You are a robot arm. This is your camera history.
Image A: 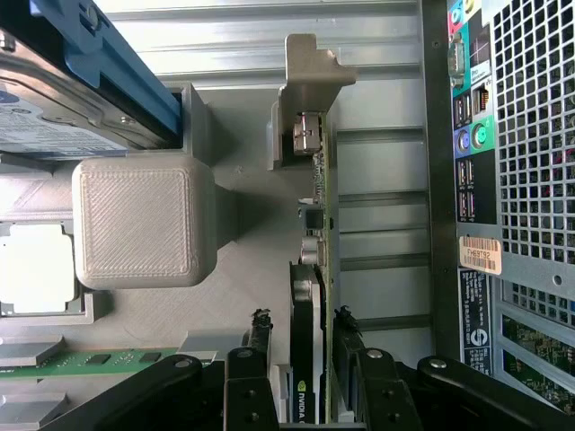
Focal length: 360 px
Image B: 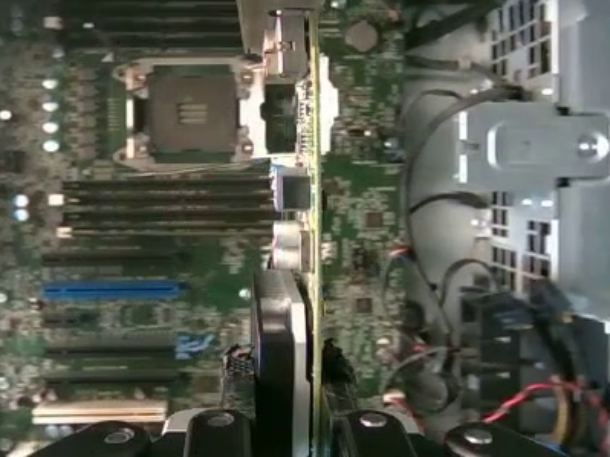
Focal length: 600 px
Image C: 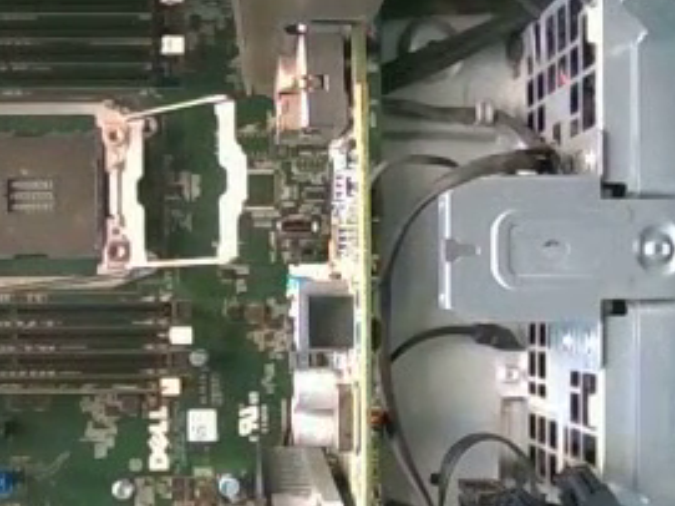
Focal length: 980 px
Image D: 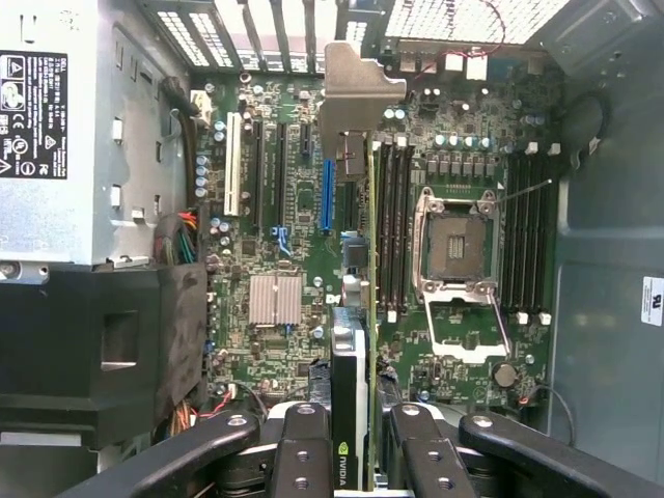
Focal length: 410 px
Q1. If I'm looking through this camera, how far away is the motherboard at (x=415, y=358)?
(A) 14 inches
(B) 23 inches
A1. A

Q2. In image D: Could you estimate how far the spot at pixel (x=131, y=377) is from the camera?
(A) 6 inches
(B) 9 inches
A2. B

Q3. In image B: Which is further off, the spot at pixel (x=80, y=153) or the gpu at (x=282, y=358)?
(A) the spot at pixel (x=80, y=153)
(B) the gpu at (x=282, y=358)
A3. A

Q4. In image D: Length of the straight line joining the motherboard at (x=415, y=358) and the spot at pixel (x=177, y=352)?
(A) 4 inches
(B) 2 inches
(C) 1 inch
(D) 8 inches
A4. D

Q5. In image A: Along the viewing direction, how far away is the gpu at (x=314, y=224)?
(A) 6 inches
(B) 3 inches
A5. A

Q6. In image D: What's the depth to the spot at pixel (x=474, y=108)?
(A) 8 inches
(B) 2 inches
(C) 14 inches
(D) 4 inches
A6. C

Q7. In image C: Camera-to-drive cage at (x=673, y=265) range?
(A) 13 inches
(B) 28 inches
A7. A

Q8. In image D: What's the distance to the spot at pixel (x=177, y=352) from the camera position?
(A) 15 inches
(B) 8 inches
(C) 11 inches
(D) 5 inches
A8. C

